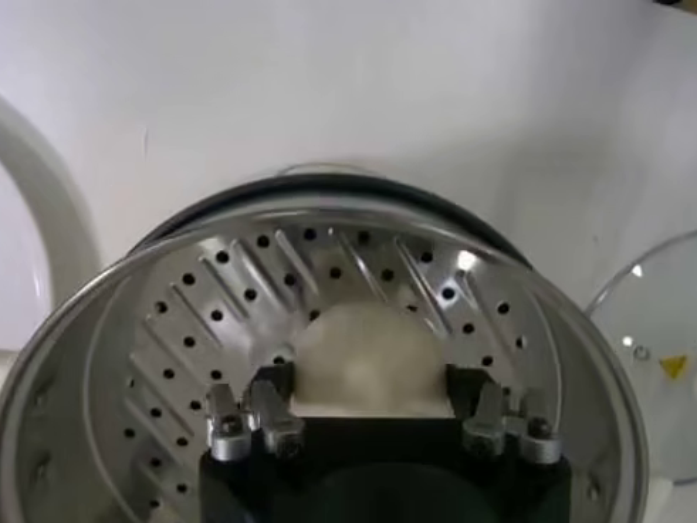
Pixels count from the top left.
Need depth of pixel (623, 451) from the camera.
(A) 173.2 centimeters
(B) 86.0 centimeters
(C) 21.2 centimeters
(D) 42.7 centimeters
Answer: (C) 21.2 centimeters
For this image, determine the depth of pixel (582, 67).
(A) 26.2 centimeters
(B) 18.2 centimeters
(C) 54.4 centimeters
(D) 37.7 centimeters
Answer: (D) 37.7 centimeters
the camera and pixel (267, 165) less than 50 centimeters apart?
(A) No
(B) Yes
Answer: (B) Yes
What's the distance to pixel (20, 282) from the camera position?
(A) 38.0 centimeters
(B) 9.0 centimeters
(C) 4.3 centimeters
(D) 18.5 centimeters
Answer: (A) 38.0 centimeters
Measure how far pixel (74, 169) and pixel (582, 67) are from each other.
(A) 41.7 centimeters
(B) 71.2 centimeters
Answer: (A) 41.7 centimeters
